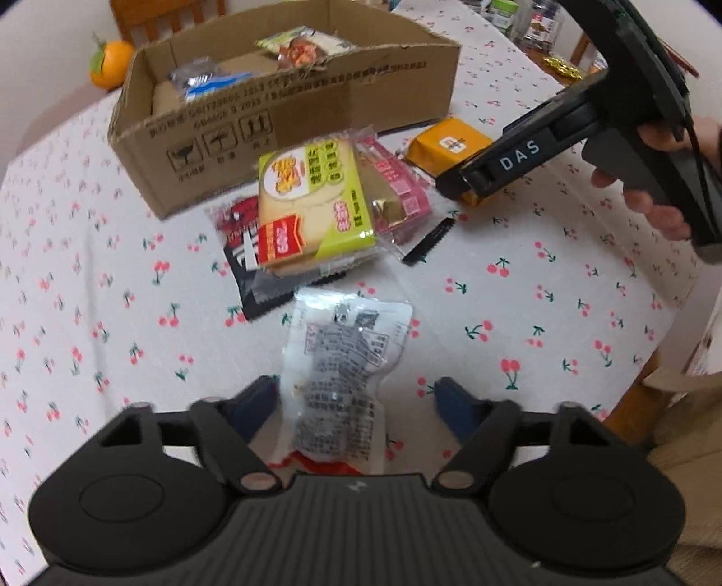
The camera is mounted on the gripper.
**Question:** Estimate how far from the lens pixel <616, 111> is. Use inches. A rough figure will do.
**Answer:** 4 in.

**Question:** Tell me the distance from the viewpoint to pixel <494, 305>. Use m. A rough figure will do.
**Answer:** 0.18 m.

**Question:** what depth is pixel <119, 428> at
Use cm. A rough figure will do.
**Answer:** 7 cm.

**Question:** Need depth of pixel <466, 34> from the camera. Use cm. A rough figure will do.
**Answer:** 38 cm.

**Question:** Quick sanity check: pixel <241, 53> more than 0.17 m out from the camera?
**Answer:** Yes.

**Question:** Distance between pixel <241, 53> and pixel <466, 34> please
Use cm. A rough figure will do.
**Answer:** 34 cm.

